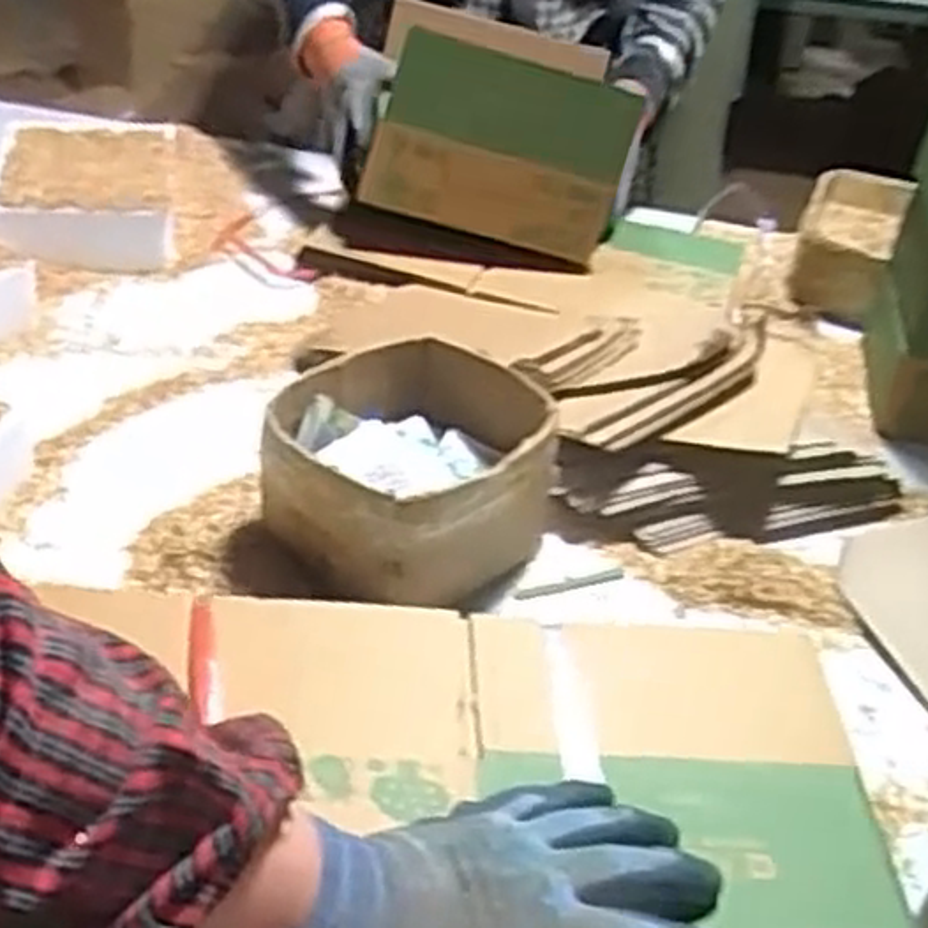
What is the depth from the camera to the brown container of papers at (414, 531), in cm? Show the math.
Opposite edges: (260, 468), (557, 468)
Physical size parallel to the image plane ≈ 21.6 cm
Size in the image = 557 − 260 = 297 px
Focal length ≈ 1230 px
Distance = focal length × physical size / size in the image = 1230 × 21.6 / 297 = 89.5 cm
